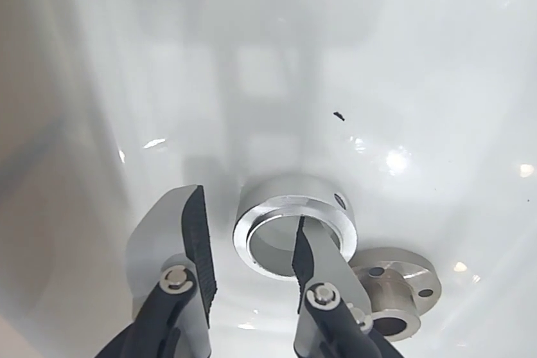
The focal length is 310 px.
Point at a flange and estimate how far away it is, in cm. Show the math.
Position in the image: (270, 212)
Edge pixels: (234, 245), (350, 205)
Size in pixels = √((350 − 234)² + (245 − 205)²) = 123 px
Physical size ≈ 4.9 cm
Distance from the camera = focal length × physical size ÷ size in pixels = 310 × 4.9 ÷ 123 = 12.3 cm
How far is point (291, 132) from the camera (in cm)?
10.7
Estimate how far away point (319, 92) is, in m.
0.097
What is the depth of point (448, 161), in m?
0.109
